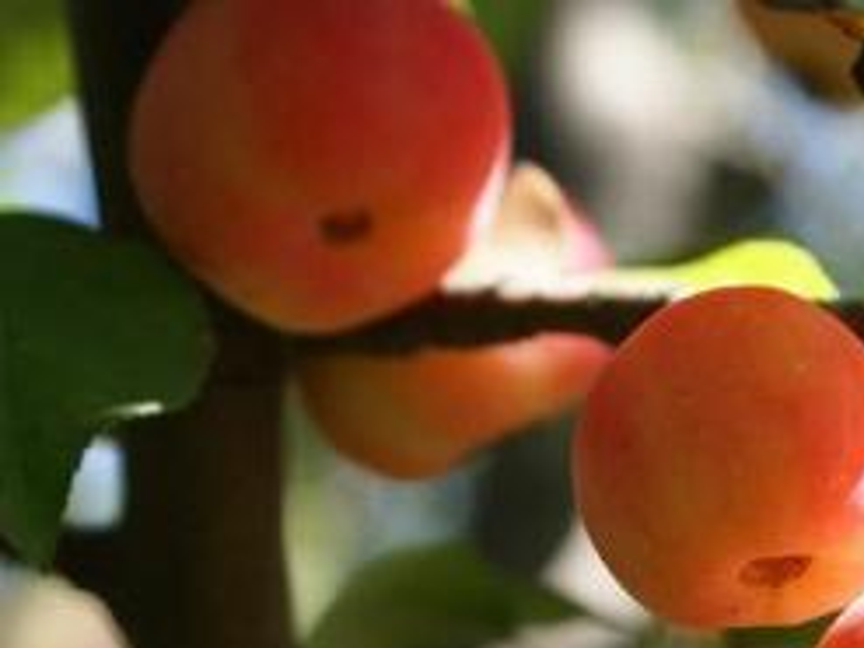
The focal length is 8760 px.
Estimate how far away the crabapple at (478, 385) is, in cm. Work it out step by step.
Edges: (340, 455), (591, 223)
Real span ~ 2.8 cm
Span in the image = sqrt((591 - 340)**2 + (455 - 223)**2) = 342 px
Depth = focal length * real span / span in the image = 8760 * 2.8 / 342 = 71.7 cm
